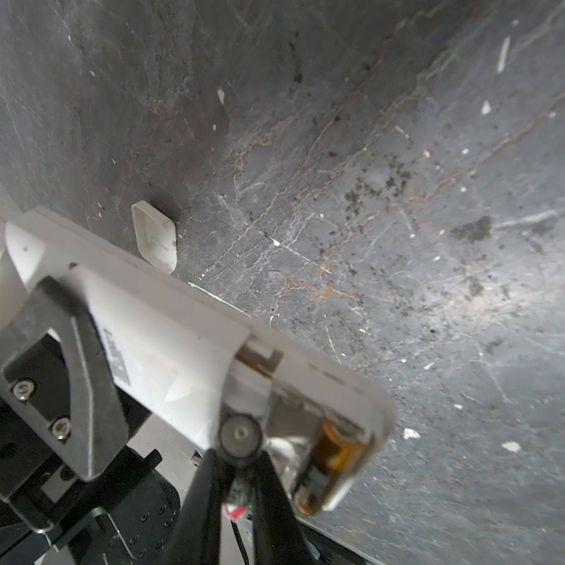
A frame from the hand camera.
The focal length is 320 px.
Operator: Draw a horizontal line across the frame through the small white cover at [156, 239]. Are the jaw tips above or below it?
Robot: below
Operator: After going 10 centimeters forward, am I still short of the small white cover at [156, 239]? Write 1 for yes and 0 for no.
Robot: 1
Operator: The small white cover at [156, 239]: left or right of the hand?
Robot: left
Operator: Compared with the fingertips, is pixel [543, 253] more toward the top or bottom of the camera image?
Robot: top
